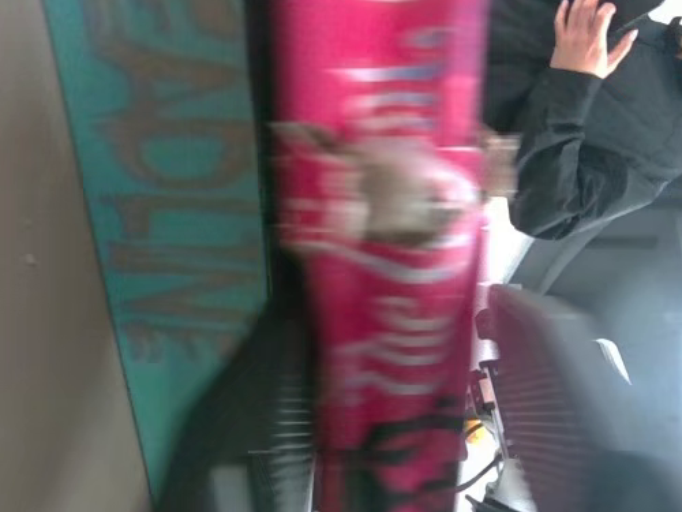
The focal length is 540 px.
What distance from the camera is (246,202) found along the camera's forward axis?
0.09 metres

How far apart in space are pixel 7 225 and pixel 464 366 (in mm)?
71

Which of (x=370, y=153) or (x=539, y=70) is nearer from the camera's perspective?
(x=370, y=153)

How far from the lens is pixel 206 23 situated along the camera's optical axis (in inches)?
3.24

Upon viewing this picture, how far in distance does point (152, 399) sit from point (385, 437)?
0.05m

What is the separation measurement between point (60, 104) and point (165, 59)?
0.77 inches

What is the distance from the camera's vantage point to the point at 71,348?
0.305ft

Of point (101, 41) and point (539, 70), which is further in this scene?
point (539, 70)

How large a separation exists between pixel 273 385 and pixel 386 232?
24mm

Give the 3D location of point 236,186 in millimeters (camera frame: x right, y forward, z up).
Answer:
(-18, 91, 12)

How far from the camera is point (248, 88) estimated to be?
8.5cm

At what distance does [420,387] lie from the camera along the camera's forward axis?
8.0 centimetres

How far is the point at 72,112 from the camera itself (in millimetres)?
89

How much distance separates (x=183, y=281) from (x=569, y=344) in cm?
6.6

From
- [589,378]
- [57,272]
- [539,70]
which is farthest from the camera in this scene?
[539,70]

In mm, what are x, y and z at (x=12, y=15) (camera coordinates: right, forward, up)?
(-48, 78, 35)

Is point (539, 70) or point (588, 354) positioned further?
point (539, 70)

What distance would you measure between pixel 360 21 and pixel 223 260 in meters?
0.05

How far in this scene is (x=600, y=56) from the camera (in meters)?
0.86

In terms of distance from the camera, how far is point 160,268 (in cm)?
9.9

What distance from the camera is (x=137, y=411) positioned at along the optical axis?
0.11 metres

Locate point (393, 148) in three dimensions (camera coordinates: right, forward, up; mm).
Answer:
(7, 69, 14)

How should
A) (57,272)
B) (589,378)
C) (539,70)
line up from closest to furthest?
(589,378) < (57,272) < (539,70)
